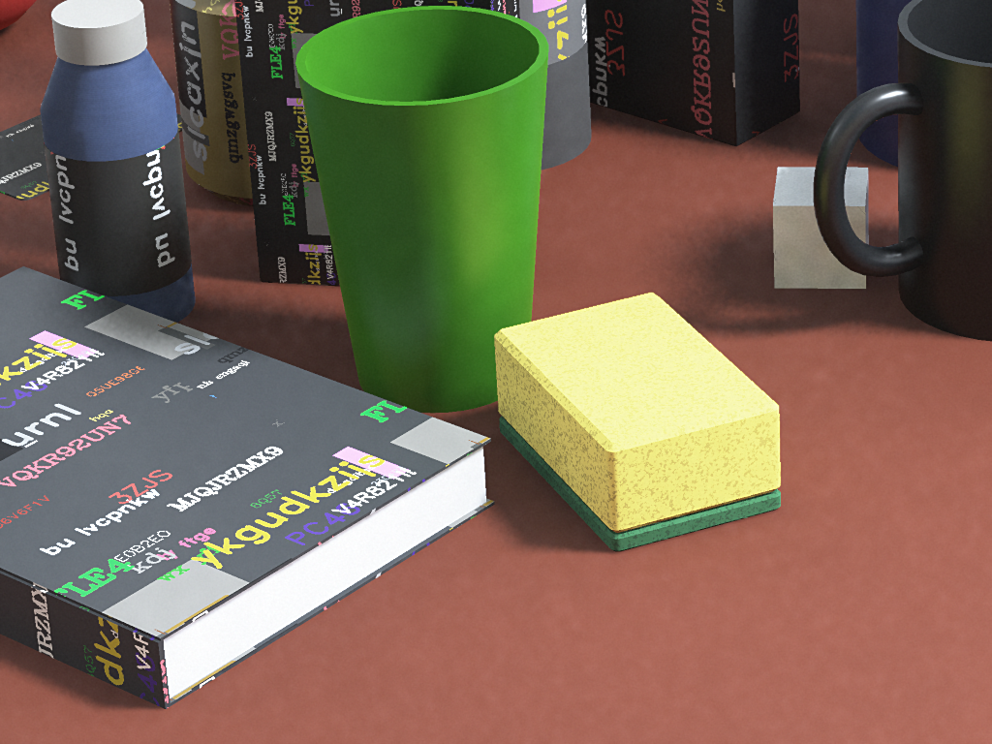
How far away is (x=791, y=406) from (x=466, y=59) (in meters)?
0.152

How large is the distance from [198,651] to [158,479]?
81 mm

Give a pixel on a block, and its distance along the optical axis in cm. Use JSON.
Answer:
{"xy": [803, 234], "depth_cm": 125.6}

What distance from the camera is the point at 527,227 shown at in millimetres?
1184

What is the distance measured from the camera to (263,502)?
3.640ft

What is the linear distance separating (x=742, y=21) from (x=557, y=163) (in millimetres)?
84

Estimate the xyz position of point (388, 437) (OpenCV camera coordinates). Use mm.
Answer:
(-32, 20, 1141)

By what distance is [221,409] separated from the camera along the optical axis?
3.813 ft

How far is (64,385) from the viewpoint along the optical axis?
1.182 meters

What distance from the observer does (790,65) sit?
1379mm

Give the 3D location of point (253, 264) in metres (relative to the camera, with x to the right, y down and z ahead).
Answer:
(-0.084, -0.037, 1.304)

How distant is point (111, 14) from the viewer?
1.227 metres

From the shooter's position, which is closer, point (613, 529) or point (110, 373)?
point (613, 529)

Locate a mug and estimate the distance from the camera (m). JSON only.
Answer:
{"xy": [929, 169], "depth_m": 1.211}

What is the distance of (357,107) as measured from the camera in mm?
1144

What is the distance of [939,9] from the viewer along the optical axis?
1240mm

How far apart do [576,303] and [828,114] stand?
6.84 inches

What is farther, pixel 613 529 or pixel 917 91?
pixel 917 91
